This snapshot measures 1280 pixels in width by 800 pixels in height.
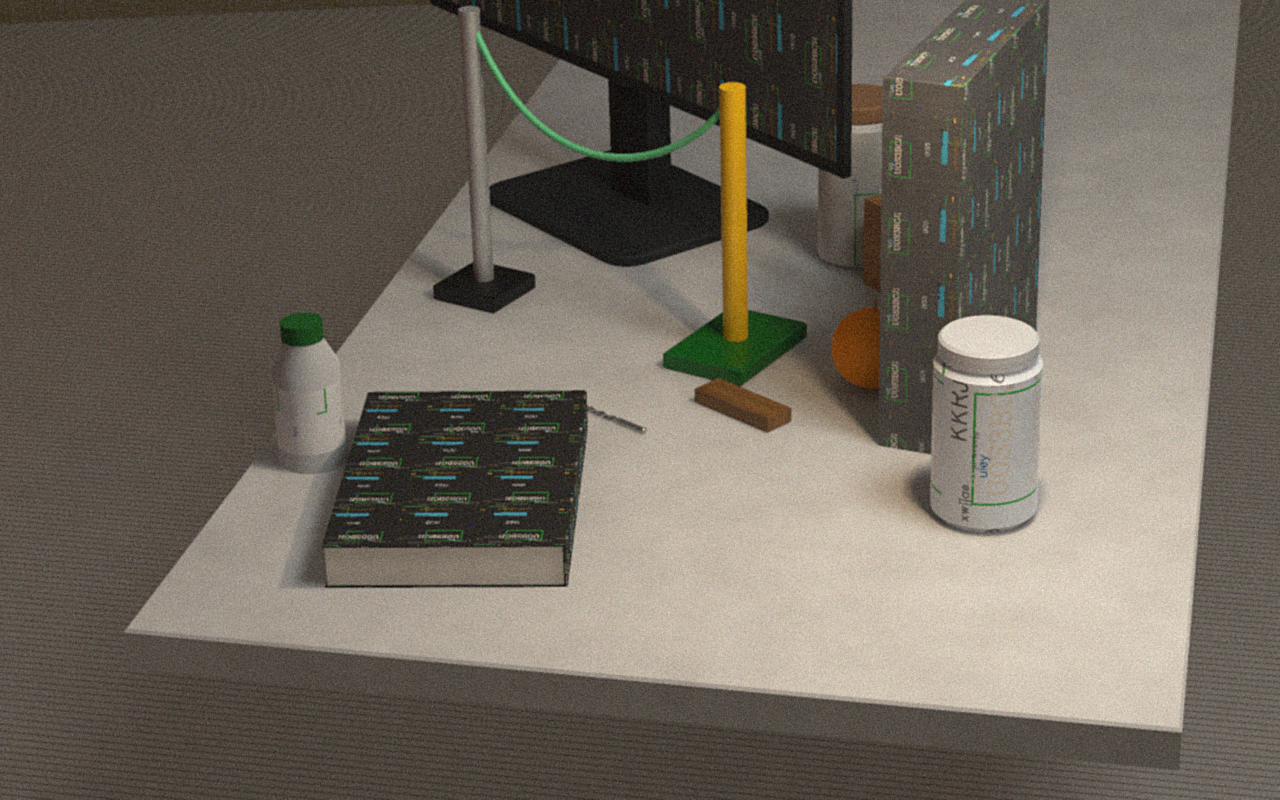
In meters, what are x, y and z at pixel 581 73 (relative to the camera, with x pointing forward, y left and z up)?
(2.701, 0.058, 0.324)

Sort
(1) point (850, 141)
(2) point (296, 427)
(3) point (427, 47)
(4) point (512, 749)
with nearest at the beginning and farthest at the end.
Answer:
(2) point (296, 427)
(1) point (850, 141)
(4) point (512, 749)
(3) point (427, 47)

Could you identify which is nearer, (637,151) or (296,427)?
(296,427)

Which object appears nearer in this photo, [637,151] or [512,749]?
[637,151]

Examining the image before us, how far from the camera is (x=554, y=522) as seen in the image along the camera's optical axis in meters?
1.79

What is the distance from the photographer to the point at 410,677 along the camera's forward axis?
67.27 inches

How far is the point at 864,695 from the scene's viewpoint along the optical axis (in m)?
1.65

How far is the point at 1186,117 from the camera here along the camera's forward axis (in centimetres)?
254.0

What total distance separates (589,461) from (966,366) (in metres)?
0.30

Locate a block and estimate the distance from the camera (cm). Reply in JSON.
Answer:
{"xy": [743, 405], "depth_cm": 198.2}

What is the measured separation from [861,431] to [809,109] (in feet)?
0.94

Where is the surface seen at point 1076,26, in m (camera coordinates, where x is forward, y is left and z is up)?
(2.792, -0.448, 0.384)

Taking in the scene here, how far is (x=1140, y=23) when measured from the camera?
9.170ft

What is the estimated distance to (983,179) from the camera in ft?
6.18

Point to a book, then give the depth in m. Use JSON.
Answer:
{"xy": [459, 491], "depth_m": 1.835}

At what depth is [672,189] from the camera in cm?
238.3

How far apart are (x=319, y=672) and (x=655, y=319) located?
0.54 metres

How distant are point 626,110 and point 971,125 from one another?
55.4 cm

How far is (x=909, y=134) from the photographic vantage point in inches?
72.26
